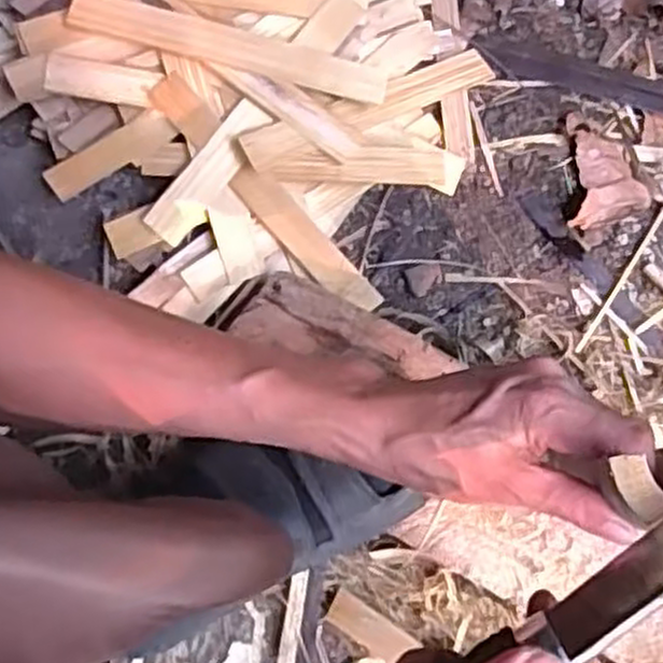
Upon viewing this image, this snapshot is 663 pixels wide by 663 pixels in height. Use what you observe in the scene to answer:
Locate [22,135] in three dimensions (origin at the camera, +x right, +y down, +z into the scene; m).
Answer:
(-0.250, -0.163, 0.708)

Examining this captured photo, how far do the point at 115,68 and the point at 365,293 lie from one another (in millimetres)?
244

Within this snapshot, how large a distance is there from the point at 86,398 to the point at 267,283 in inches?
9.14

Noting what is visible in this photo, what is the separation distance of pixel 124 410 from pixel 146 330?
0.118 ft

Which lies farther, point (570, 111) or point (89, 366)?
point (570, 111)

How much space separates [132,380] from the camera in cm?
37.8

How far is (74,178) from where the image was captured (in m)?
0.632

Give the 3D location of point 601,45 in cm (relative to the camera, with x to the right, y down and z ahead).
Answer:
(22.6, -24.1, 65.5)

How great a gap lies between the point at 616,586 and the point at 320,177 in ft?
1.300

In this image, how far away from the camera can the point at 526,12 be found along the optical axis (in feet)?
2.200

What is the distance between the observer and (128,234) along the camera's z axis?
625 mm

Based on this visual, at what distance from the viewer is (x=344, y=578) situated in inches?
22.56

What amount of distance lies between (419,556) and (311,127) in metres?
0.309

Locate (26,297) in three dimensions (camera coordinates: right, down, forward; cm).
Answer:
(-13.0, -1.6, 38.1)

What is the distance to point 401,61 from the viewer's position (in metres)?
0.635

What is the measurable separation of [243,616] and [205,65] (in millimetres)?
383

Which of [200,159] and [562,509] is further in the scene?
[200,159]

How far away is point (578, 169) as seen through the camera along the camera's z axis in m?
0.608

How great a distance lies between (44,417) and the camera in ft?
1.255

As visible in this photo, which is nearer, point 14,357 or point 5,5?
point 14,357

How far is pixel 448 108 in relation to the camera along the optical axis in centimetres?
64.6
